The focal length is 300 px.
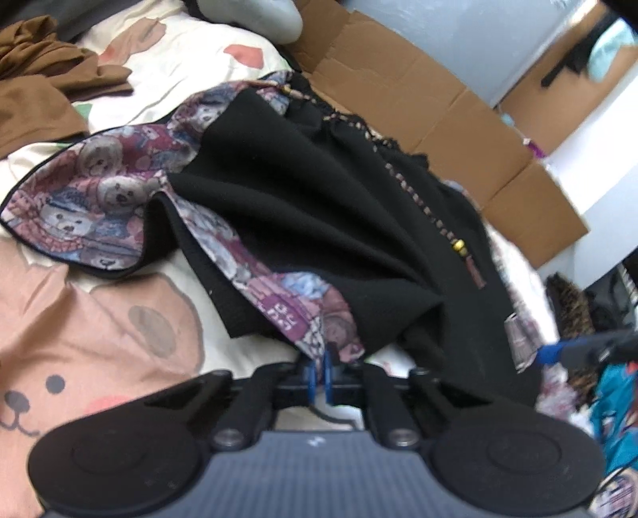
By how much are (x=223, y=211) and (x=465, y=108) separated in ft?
1.894

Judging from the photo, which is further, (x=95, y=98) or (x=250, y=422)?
(x=95, y=98)

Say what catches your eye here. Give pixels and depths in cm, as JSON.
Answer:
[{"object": "bedsheet", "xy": [92, 319], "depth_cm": 11.4}]

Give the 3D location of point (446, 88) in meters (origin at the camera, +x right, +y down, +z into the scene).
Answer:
(0.270, -0.393, 0.474)

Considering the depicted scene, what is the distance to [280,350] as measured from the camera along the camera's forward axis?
0.560 feet

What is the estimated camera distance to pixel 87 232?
0.438 feet

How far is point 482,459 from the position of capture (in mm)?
46

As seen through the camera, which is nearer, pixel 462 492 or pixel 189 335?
pixel 462 492

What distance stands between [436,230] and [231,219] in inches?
10.00

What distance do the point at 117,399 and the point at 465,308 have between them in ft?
1.041

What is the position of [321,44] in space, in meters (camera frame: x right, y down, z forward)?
(0.010, -0.516, 0.499)

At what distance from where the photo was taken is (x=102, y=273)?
0.433 feet

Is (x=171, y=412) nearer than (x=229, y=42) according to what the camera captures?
Yes

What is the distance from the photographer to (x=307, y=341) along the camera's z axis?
0.124 metres

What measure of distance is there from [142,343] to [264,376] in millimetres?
83

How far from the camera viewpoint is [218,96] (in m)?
0.182

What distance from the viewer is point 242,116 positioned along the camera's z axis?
0.181m

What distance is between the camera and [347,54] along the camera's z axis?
50.1 cm
